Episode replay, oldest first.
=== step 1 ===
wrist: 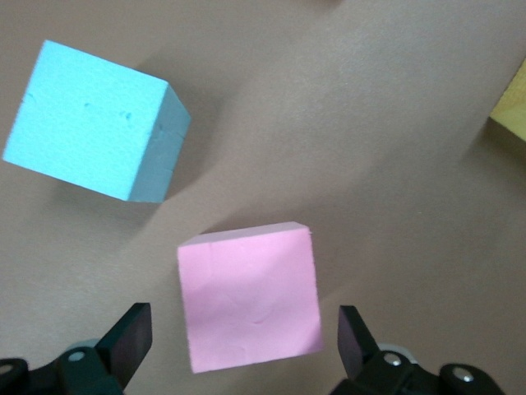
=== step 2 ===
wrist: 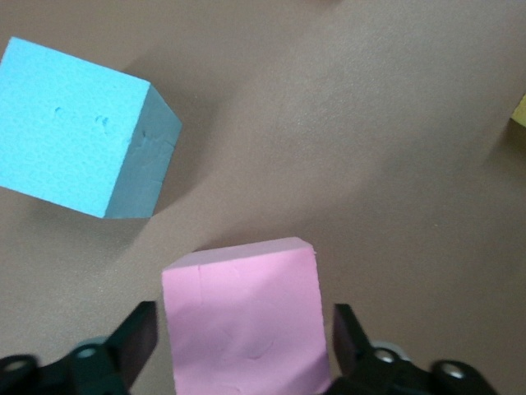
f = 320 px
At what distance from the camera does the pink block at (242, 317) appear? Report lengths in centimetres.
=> 12.8
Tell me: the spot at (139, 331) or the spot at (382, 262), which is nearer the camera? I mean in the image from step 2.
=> spot at (139, 331)
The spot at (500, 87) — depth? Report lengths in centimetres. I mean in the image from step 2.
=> 20.1
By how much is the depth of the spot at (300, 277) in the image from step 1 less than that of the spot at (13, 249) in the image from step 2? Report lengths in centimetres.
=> 3.3
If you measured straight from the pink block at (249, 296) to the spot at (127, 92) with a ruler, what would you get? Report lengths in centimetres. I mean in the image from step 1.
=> 11.0
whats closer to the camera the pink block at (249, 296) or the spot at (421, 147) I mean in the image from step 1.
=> pink block at (249, 296)
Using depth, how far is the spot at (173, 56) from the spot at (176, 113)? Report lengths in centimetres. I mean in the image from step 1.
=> 6.1
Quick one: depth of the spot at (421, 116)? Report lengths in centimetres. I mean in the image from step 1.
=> 21.9
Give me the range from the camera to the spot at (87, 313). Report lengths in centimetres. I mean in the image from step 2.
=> 18.4
